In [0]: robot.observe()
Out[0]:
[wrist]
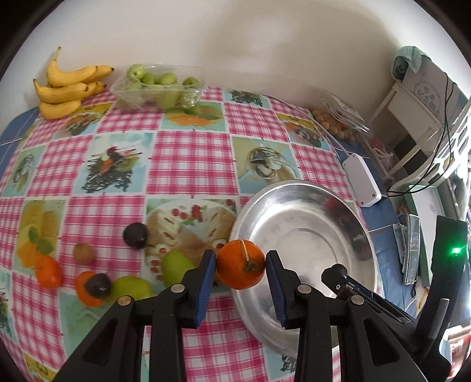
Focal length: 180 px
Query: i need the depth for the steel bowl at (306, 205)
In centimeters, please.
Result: 26 cm
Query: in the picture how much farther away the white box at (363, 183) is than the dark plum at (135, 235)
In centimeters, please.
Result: 15 cm
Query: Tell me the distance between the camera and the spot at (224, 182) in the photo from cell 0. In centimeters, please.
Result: 25 cm
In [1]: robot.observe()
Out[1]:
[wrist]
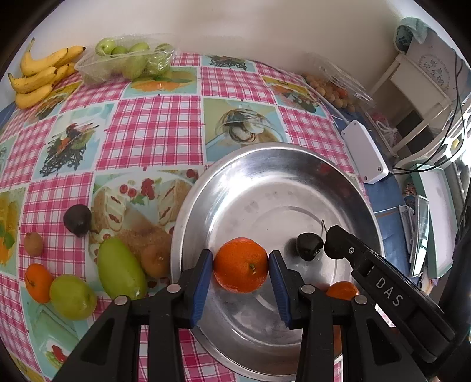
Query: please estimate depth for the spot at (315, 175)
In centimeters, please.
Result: 20 cm
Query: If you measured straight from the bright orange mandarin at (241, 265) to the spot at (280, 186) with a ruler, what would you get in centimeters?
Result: 12 cm
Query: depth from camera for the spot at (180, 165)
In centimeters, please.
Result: 18 cm
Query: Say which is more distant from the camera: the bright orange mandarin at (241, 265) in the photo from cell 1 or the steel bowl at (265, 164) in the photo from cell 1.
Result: the steel bowl
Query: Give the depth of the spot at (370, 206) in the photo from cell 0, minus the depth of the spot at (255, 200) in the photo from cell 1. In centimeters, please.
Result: 15 cm
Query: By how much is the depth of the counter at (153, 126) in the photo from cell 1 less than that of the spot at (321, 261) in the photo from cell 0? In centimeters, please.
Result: 5 cm
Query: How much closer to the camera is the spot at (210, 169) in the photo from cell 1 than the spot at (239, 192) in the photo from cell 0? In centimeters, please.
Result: 10 cm
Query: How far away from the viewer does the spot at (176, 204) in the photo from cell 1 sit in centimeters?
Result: 16 cm
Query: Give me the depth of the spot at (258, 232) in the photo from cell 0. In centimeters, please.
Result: 22 cm
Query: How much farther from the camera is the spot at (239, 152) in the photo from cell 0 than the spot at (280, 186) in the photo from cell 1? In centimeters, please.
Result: 9 cm
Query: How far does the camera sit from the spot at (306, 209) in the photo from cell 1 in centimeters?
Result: 20 cm
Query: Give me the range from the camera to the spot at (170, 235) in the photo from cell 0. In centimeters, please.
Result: 20 cm
